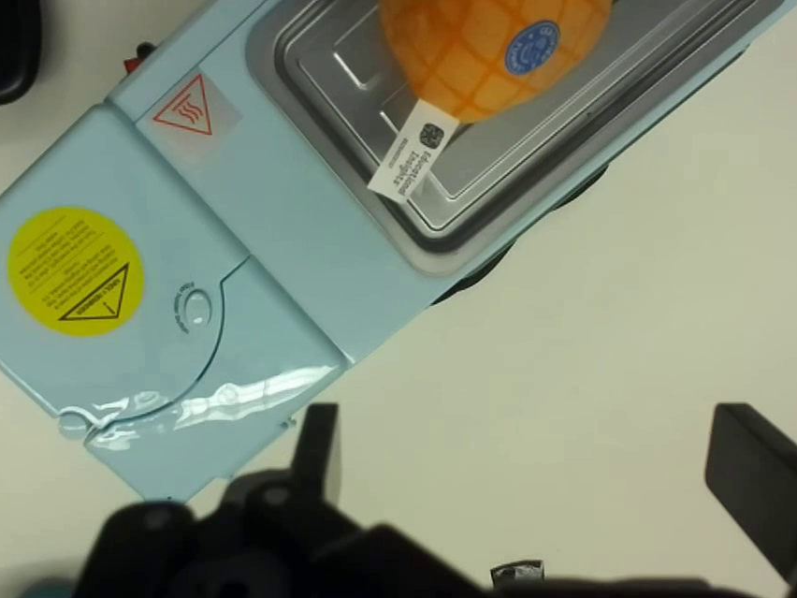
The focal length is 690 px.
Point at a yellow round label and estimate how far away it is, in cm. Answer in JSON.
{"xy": [74, 268], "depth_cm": 33.5}
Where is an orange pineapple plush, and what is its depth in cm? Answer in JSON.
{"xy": [482, 50], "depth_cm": 25.6}
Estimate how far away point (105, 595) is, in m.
0.09
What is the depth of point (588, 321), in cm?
58.7
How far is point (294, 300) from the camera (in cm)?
35.3
